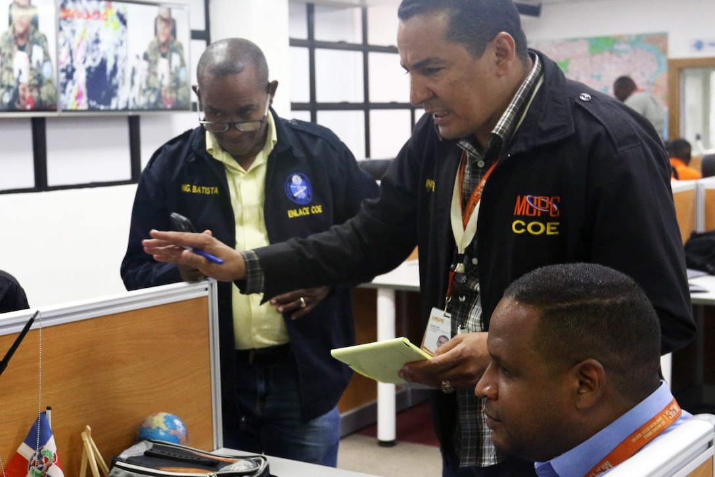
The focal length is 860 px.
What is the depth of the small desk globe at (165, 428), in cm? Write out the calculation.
Endpoints: (138, 429), (187, 435)
Real size ~ 10.4 cm
Size in pixels = sqrt((187 - 138)**2 + (435 - 429)**2) = 49 px
Depth = focal length * real size / size in pixels = 860 * 10.4 / 49 = 182.5 cm
